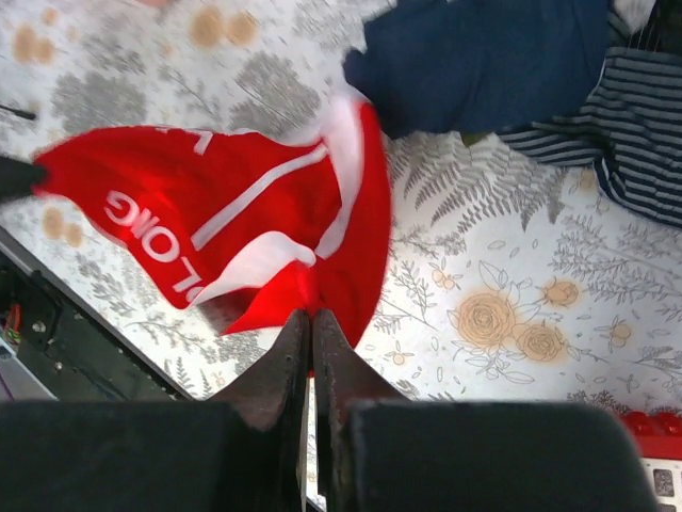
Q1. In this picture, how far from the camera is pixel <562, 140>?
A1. That's 31.1 centimeters.

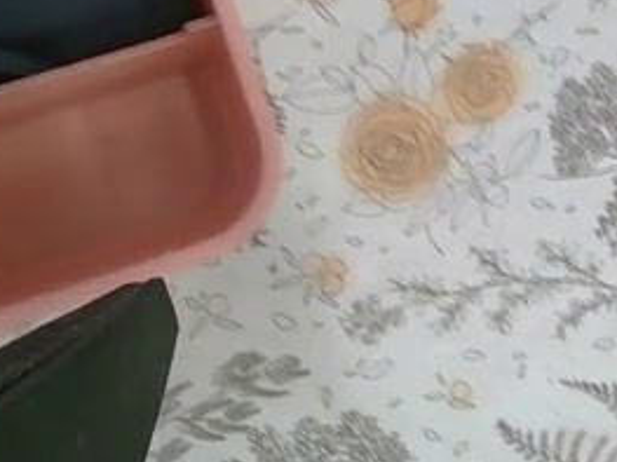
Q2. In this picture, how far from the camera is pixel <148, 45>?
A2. That's 30.6 centimeters.

